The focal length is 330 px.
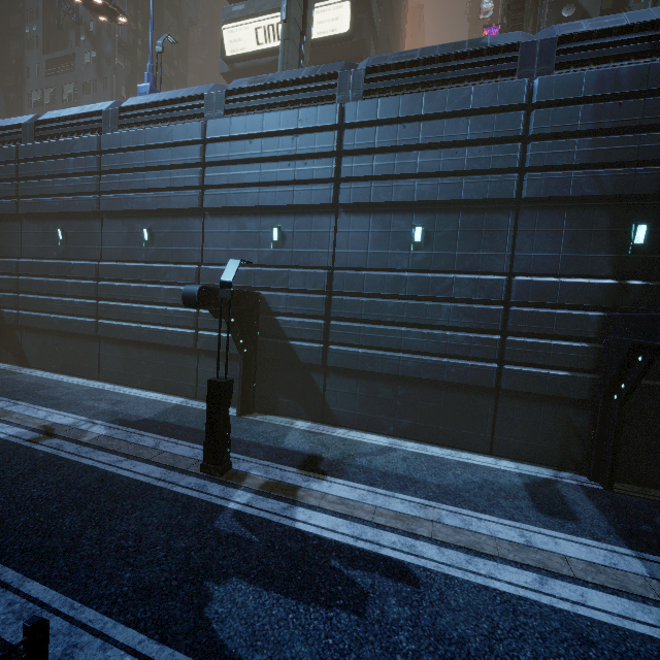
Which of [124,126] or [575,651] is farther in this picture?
[124,126]

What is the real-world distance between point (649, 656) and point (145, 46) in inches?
2254

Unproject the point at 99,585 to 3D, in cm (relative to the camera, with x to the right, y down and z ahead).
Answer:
(-360, 399, 516)

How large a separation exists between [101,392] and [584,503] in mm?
18060

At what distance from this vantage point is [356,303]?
12.0m

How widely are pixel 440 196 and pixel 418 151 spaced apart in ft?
5.82

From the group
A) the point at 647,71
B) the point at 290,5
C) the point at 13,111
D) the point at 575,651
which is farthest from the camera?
the point at 13,111

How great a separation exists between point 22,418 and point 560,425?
58.4 feet

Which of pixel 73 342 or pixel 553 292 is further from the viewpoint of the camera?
pixel 73 342

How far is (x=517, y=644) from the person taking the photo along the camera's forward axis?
15.4ft

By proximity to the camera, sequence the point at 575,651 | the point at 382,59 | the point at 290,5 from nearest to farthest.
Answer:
the point at 575,651, the point at 382,59, the point at 290,5

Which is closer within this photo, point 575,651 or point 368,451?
point 575,651

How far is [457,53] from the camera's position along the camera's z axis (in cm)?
1098

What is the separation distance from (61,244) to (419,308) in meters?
18.3

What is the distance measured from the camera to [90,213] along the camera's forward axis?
641 inches

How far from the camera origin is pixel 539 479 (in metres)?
9.65

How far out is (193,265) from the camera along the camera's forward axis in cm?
1431

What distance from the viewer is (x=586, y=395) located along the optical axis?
9898 mm

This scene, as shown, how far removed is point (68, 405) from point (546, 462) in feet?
56.7

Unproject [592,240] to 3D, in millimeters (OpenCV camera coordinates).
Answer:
(7835, -2663, 9852)

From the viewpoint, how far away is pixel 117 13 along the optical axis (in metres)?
25.5

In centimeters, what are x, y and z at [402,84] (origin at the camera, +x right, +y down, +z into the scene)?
(255, -863, 1158)

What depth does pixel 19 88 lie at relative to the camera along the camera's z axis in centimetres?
3819
